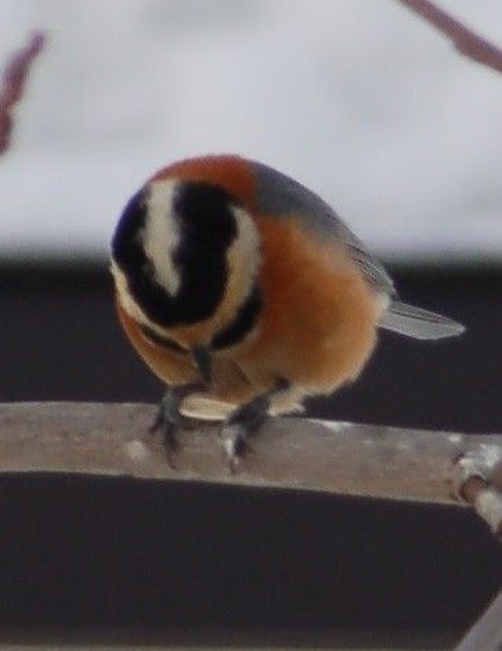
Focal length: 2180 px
[request] Depth estimate for the perched bird at (x=248, y=293), please. (Unit: cm) Digits only.
[reply] 50.5
[request] Tell me the distance from the viewpoint to the spot at pixel (x=15, y=521). (Unit: cm) Digits only.
[reply] 63.3
[request] what depth is the spot at pixel (x=65, y=24) at
(Unit: cm) Digits only.
[reply] 62.0
[request] Could you estimate how far the spot at pixel (x=181, y=521) is from the camera? (Unit: cm) Digits only.
[reply] 63.4
[request] does the spot at pixel (x=288, y=230) sit further than 100 cm away from the lens
[reply] no
[request] The perched bird at (x=248, y=293) is how far from the spot at pixel (x=65, y=24)? (Unit: cm) Digits only.
[reply] 14.8
[request] Determine the distance from the spot at pixel (x=15, y=521) to the spot at pixel (x=288, y=230). (Unit: cm) Digits only.
[reply] 15.3
